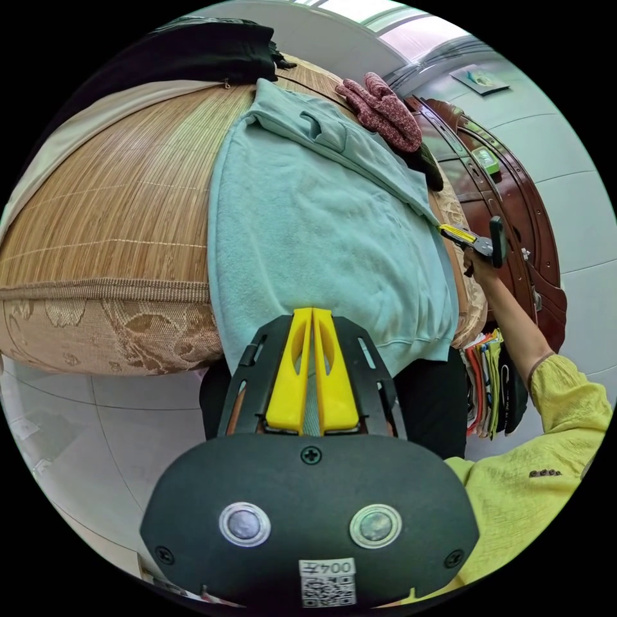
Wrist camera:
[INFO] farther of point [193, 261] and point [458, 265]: Point [458, 265]
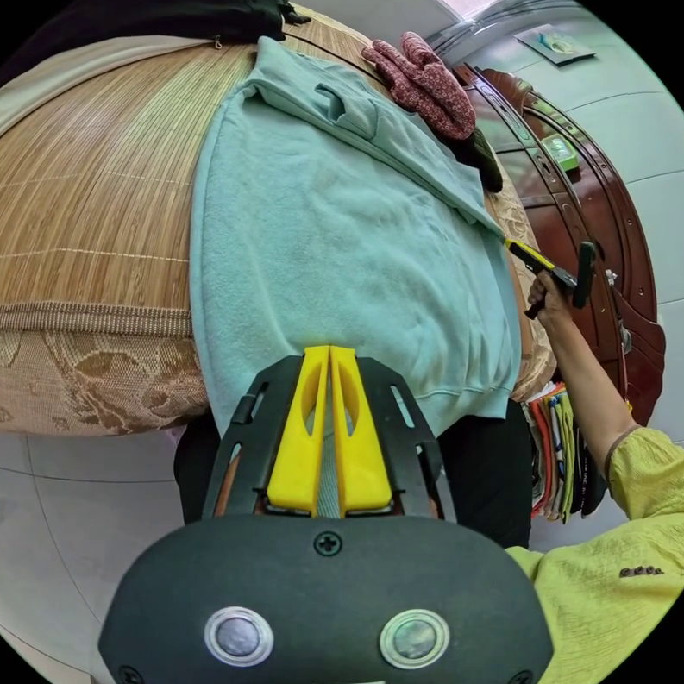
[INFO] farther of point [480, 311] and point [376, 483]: Point [480, 311]
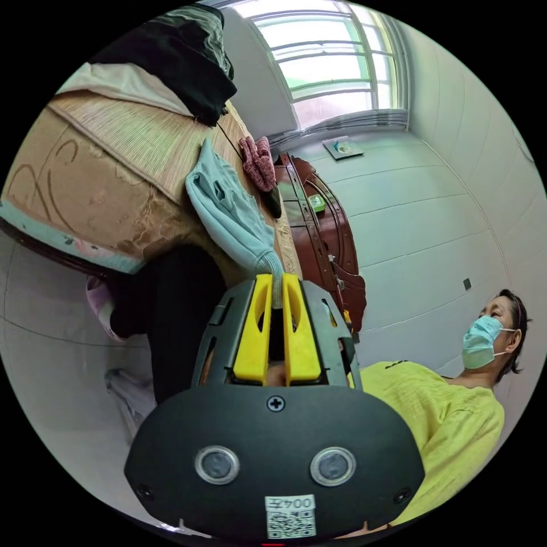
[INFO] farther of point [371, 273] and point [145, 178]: Point [371, 273]
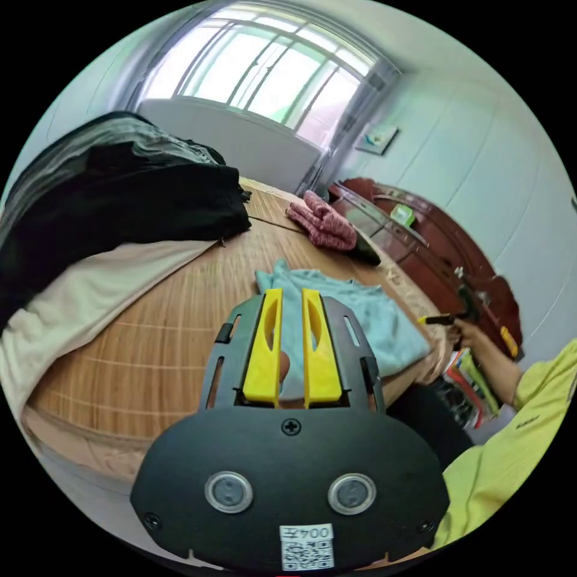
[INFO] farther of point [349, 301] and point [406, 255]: Point [406, 255]
